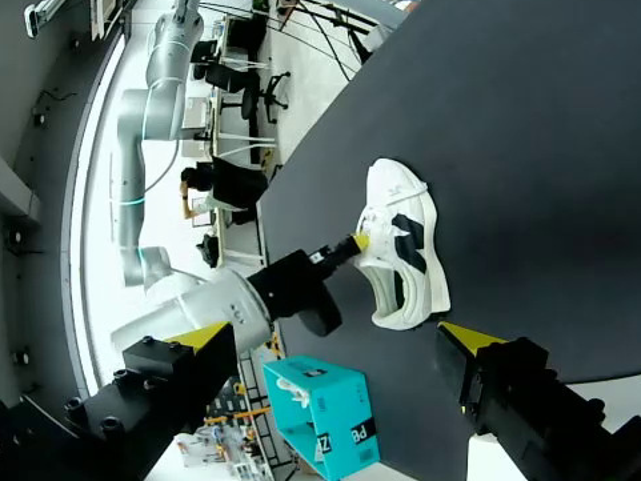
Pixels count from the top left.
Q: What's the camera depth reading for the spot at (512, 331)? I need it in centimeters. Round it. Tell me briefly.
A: It's roughly 31 cm from the lens.
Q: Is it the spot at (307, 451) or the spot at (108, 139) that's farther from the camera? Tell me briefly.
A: The spot at (108, 139) is deeper.
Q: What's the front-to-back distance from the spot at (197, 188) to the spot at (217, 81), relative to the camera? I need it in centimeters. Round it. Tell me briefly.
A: I'd say 41 cm.
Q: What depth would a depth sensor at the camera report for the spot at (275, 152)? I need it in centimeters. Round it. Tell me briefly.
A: About 331 cm from the camera.
